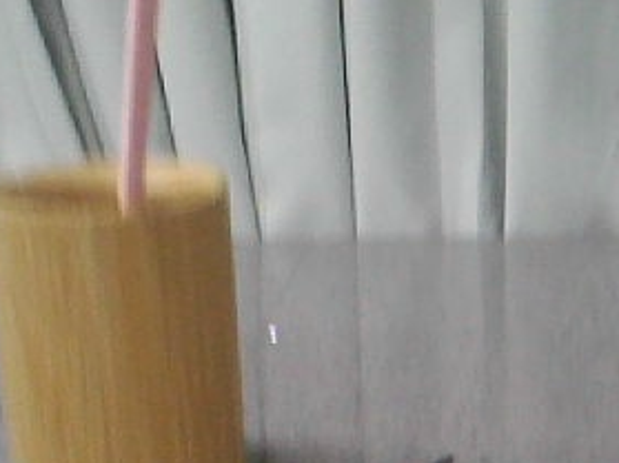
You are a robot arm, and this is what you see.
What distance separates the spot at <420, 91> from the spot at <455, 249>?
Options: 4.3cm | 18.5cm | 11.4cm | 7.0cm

11.4cm

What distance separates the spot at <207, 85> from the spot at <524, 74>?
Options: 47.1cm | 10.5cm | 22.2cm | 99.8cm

22.2cm

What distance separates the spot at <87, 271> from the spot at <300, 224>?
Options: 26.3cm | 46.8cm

46.8cm

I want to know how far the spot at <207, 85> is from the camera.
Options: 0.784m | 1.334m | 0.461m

0.784m

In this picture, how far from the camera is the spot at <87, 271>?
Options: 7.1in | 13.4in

13.4in

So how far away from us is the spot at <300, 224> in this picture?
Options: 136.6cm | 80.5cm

80.5cm

